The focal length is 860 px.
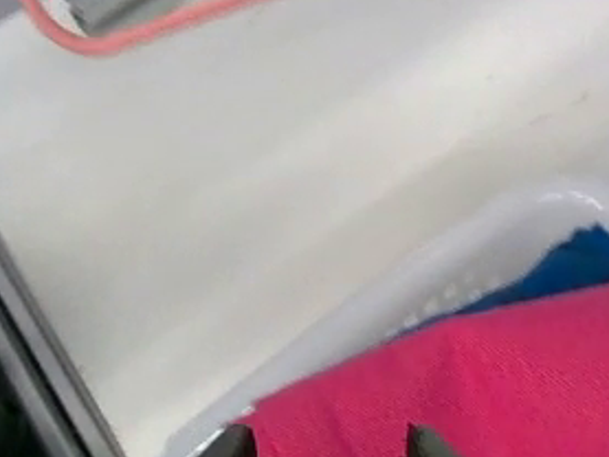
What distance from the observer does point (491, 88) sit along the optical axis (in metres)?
0.522

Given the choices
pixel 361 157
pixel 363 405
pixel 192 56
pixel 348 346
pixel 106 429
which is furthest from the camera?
pixel 192 56

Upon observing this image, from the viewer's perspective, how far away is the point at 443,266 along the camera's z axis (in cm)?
34.7

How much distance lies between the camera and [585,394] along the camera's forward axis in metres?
0.281

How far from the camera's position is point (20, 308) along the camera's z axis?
1.656 ft

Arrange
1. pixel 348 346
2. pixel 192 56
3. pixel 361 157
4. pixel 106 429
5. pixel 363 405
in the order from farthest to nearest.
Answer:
pixel 192 56 > pixel 361 157 > pixel 106 429 > pixel 348 346 > pixel 363 405

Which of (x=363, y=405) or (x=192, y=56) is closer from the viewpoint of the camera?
(x=363, y=405)

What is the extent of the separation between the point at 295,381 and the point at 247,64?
0.302 m

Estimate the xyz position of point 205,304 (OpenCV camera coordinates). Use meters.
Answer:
(-0.055, 0.043, 0.479)

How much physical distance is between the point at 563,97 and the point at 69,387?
326 mm

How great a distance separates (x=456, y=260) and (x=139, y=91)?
0.301 metres

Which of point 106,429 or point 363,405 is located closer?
point 363,405

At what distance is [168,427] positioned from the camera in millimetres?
441

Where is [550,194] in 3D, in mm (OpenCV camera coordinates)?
(100, -13, 350)

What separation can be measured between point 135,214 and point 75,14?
0.531 ft

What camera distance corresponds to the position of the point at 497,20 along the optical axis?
551mm

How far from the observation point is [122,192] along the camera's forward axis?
1.753 ft

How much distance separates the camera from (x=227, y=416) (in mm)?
321

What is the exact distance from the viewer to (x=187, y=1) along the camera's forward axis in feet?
2.004

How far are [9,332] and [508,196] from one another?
0.297 metres

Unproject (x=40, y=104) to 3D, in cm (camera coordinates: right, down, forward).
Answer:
(-17.3, -8.0, 58.8)

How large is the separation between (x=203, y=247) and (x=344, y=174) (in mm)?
92
